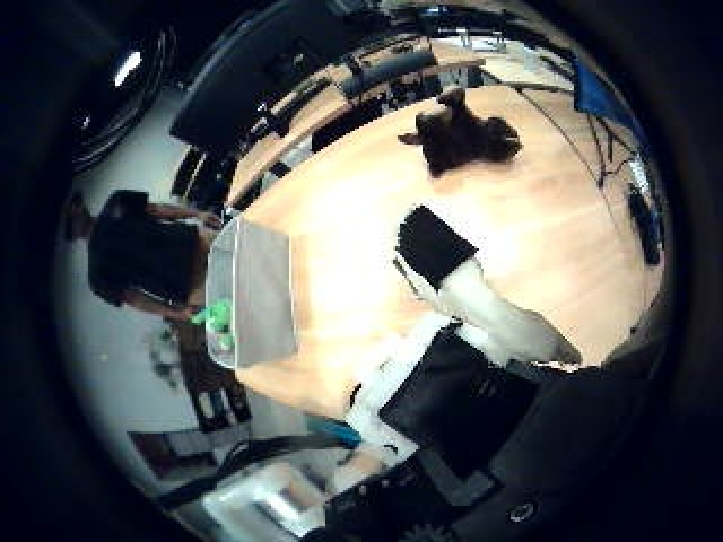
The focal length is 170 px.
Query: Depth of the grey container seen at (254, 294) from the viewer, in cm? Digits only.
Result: 32.4
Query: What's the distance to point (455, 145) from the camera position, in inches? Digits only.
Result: 8.7
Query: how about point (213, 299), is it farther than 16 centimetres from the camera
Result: yes
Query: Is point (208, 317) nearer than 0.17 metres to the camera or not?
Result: no
